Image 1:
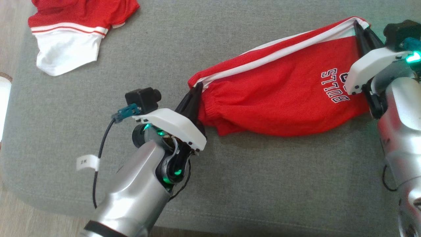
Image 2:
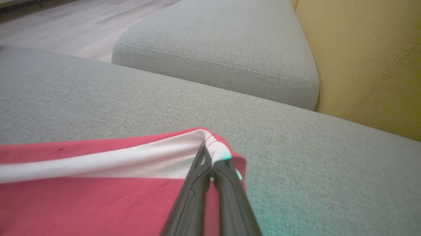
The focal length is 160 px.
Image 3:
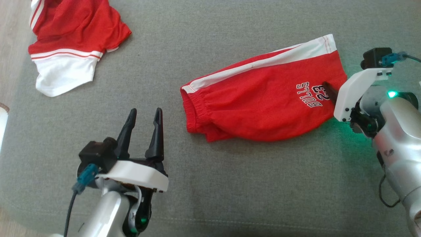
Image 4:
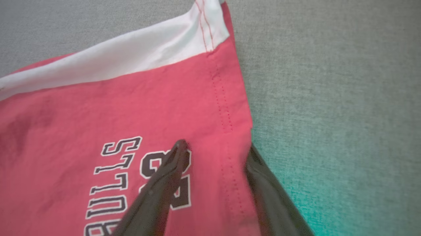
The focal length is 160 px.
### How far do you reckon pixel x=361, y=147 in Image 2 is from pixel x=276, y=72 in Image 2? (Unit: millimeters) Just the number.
241

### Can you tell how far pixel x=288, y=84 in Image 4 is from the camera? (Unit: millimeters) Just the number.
108

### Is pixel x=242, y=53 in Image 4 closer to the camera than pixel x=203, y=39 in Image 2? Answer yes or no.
yes

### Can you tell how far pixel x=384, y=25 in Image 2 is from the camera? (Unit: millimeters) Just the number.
256

